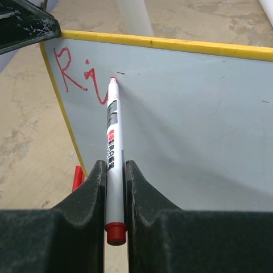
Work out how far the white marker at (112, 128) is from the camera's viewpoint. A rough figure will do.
~0.16 metres.
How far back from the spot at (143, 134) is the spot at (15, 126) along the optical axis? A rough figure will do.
~0.26 metres.
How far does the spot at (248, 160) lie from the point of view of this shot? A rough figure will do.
~0.18 metres.
